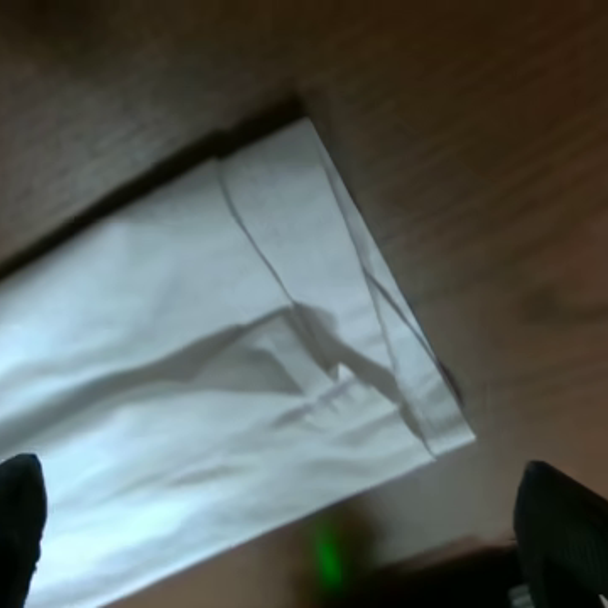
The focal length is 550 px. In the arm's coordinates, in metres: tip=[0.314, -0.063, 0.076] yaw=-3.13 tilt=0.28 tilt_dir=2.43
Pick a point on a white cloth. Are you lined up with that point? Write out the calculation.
White cloth: pixel (193, 357)
Going straight down, the gripper lands at: (221, 254)
Error right in the picture ≈ -0.012 m
Error up in the picture ≈ -0.042 m
Picture right, in the arm's axes = (cos(yaw), sin(yaw)) = (cos(-3.13), sin(-3.13)) = (-1.000, -0.012)
Picture up, in the arm's axes = (-sin(yaw), cos(yaw)) = (0.012, -1.000)
Move = error right * picture right + error up * picture up = -0.012 * (-1.000, -0.012) + (-0.042) * (0.012, -1.000) = (0.011, 0.042) m
New position = tip + move = (0.314, -0.063) + (0.011, 0.042) = (0.325, -0.021) m
Distance to move = sqrt(0.011^2 + 0.042^2) = 0.043 m
Lined up (within 0.02 m)? 0.043 >= 0.02, so no
